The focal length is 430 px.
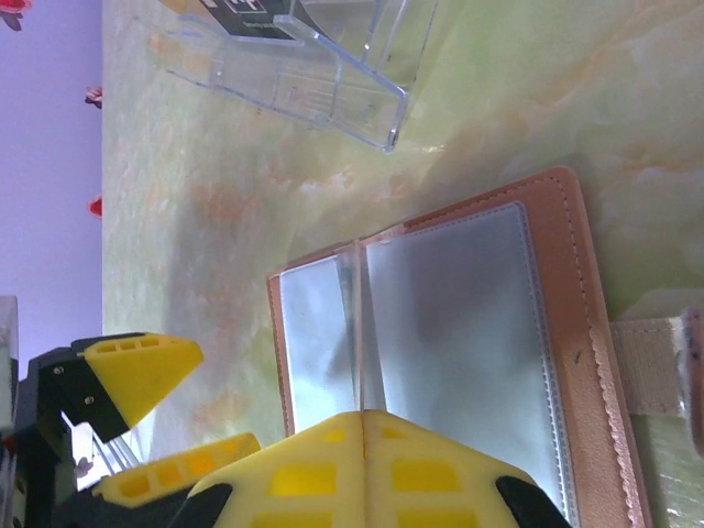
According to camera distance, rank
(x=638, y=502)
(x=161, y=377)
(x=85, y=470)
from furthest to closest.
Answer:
1. (x=85, y=470)
2. (x=161, y=377)
3. (x=638, y=502)

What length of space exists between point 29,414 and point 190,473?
0.085 metres

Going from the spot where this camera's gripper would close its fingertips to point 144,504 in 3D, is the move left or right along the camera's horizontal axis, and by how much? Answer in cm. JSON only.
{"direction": "left", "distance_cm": 7.6}

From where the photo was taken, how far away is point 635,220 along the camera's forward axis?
0.333 ft

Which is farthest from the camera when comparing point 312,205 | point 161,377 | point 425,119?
point 161,377

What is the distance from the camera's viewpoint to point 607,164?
0.106 metres

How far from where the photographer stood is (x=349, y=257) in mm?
176

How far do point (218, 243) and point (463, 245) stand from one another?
0.664 ft

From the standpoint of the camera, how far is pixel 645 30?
0.100m

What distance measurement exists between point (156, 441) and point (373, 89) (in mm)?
394

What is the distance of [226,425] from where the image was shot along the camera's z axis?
0.935 ft

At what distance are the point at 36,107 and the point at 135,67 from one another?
286mm

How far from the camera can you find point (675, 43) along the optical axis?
9.5 cm

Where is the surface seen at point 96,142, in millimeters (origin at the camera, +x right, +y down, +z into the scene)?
(-414, -195, 678)

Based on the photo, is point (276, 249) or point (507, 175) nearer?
point (507, 175)

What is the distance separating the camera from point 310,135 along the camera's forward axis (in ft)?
0.677

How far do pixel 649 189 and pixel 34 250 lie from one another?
760 mm

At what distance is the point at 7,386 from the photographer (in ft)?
0.522

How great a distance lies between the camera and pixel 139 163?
1.487 ft

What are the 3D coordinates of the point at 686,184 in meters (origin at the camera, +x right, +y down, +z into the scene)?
(0.074, -0.018, 0.094)

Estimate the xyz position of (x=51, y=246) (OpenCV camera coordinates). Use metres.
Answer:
(-0.460, -0.027, 0.642)

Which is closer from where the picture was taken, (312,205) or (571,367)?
(571,367)

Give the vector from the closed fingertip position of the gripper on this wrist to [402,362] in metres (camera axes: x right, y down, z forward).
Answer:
(0.015, -0.002, 0.060)

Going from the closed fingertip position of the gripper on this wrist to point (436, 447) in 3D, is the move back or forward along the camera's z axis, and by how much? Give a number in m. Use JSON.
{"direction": "back", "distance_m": 0.020}

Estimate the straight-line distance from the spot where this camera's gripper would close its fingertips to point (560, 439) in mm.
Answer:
56

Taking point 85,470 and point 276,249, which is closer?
point 276,249

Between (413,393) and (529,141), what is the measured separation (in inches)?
3.52
